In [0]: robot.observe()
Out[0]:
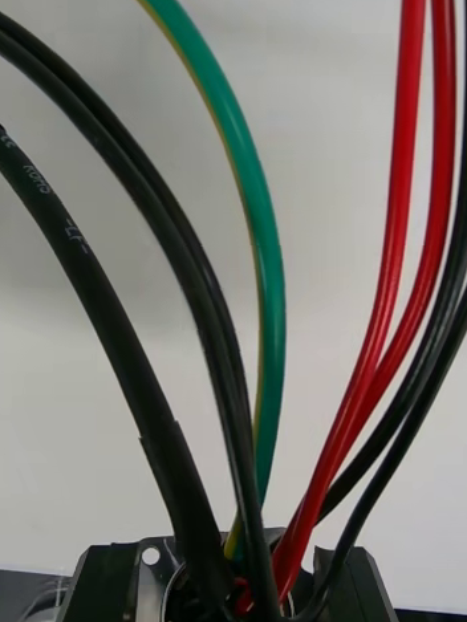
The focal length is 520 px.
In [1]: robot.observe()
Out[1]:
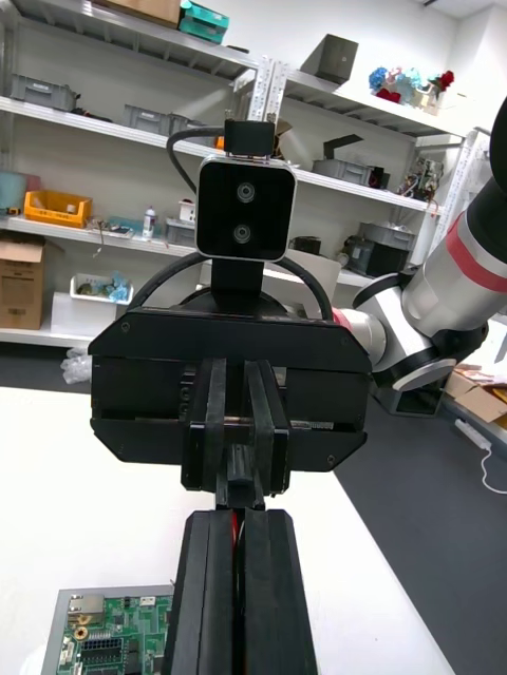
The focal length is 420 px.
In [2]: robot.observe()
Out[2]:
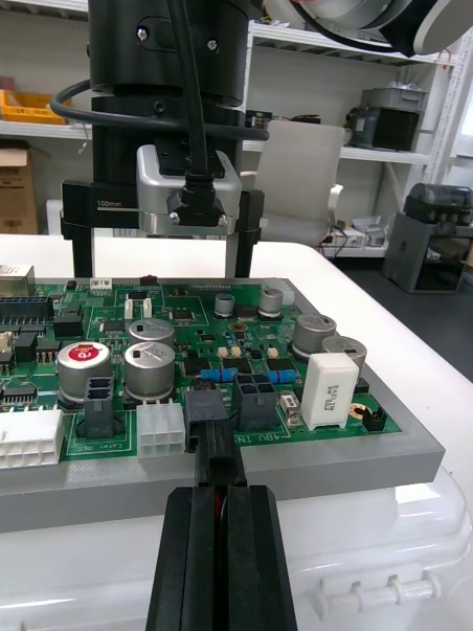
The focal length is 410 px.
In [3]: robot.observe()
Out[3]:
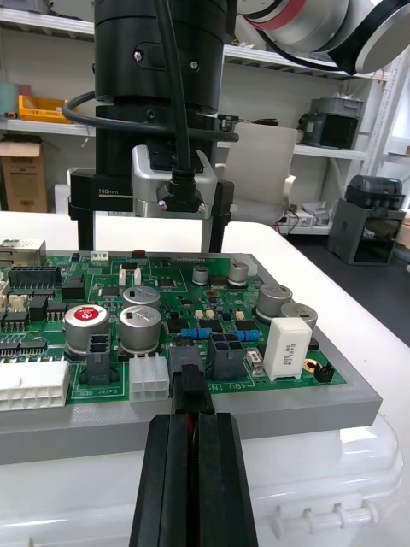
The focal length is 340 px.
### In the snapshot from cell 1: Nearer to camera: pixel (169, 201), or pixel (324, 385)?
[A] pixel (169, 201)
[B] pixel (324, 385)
B

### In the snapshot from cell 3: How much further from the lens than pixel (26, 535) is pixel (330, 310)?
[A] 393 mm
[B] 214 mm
A

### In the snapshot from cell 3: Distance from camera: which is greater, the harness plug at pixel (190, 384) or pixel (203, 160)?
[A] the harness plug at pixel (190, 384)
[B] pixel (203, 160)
B

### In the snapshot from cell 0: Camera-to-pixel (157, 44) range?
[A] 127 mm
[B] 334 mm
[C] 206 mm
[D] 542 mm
A

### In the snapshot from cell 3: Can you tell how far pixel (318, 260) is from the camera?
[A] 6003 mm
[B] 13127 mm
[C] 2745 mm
C

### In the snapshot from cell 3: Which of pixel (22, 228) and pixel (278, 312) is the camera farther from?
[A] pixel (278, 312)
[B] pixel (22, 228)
B

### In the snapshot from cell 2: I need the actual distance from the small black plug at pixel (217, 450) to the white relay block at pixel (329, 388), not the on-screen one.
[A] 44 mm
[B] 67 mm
A

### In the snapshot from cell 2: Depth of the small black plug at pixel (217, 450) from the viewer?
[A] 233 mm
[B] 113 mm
B

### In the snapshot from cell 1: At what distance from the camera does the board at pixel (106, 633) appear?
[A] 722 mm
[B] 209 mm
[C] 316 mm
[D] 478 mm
C

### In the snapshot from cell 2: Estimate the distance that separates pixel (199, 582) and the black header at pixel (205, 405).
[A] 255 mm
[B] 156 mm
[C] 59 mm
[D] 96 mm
C

